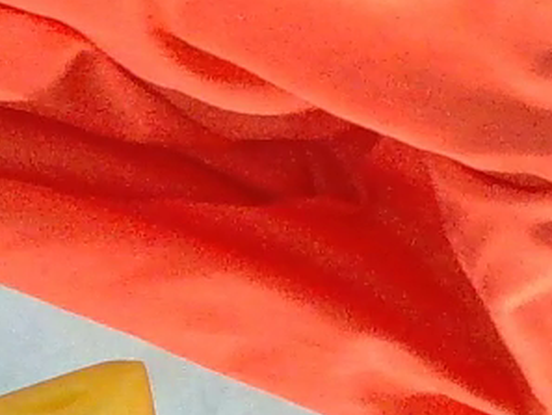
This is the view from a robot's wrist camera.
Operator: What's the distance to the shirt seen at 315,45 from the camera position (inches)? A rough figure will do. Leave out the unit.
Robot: 5
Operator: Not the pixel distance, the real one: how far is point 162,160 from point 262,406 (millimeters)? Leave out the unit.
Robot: 95
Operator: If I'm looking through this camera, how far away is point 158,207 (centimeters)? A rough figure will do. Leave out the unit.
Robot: 16
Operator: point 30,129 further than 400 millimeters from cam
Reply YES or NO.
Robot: NO
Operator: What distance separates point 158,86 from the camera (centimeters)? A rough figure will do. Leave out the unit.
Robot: 16
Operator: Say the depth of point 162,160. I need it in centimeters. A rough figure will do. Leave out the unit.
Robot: 17
